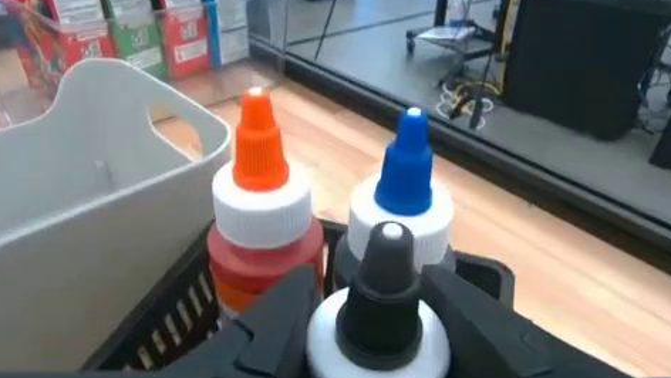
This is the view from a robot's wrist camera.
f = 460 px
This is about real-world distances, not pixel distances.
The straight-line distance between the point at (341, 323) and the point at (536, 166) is 24.9 centimetres.
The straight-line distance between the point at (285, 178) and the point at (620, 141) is 233.9 centimetres.
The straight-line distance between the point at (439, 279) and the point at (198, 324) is 10.9 centimetres.
